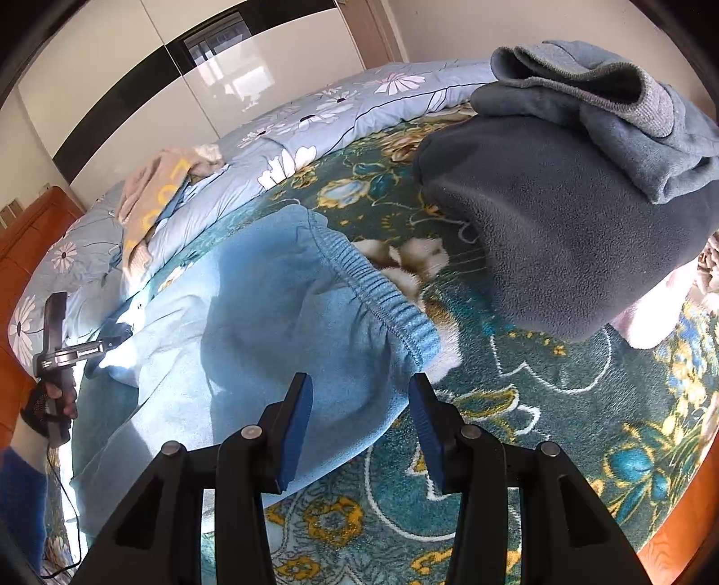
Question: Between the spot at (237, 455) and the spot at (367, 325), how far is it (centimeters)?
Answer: The straight-line distance between the spot at (367, 325) and the spot at (237, 455) is 11.3 centimeters.

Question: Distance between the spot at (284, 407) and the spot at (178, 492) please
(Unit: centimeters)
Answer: The 3D distance between the spot at (284, 407) and the spot at (178, 492) comes to 5.1 centimeters.

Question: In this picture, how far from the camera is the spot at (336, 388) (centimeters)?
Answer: The estimated depth of the spot at (336, 388) from the camera is 16.2 centimeters.

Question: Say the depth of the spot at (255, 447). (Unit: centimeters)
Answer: The depth of the spot at (255, 447) is 7.2 centimeters.

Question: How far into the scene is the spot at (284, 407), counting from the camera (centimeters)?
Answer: The spot at (284, 407) sits 9.4 centimeters from the camera.

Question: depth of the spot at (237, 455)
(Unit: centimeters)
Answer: The z-distance from the camera to the spot at (237, 455) is 6.6 centimeters.

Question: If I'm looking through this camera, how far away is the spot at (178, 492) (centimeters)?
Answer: Along the camera's viewing axis, the spot at (178, 492) is 5.0 centimeters out.

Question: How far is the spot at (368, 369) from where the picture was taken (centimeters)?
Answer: Relative to the camera, the spot at (368, 369) sits at a depth of 15.9 centimeters.

